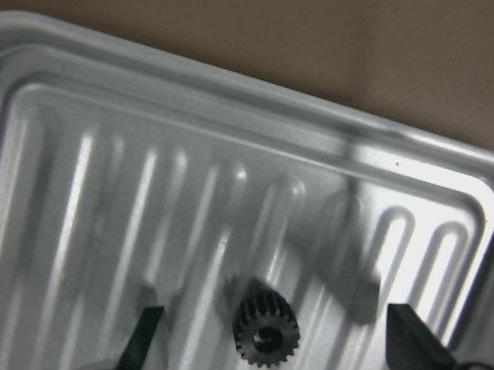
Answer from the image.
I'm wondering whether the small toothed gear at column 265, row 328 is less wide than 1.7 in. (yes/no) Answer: yes
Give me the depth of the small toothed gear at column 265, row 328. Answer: 14.1 cm
